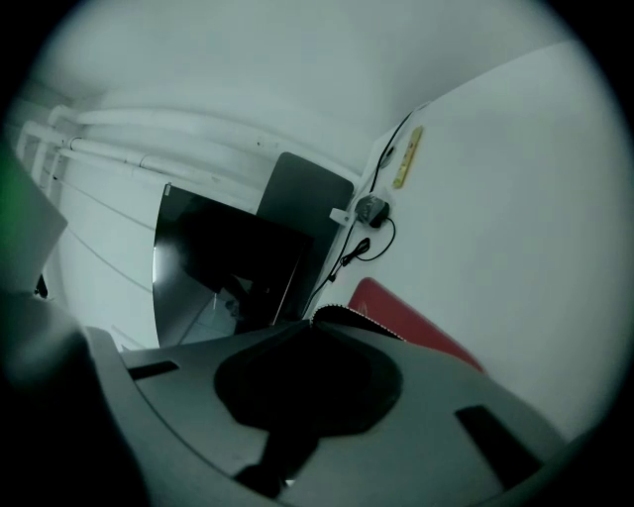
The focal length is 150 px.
Between the surface at (324, 123) and the surface at (350, 285), the more distant from the lens is the surface at (324, 123).
The surface at (397, 202) lies at roughly 25.8 cm from the camera.
The z-distance from the camera to the surface at (429, 206) is 18.7 cm.
The z-distance from the camera to the surface at (416, 200) is 21.4 cm.
Depth-wise, of the surface at (436, 303) and the surface at (443, 156), the nearer is the surface at (436, 303).
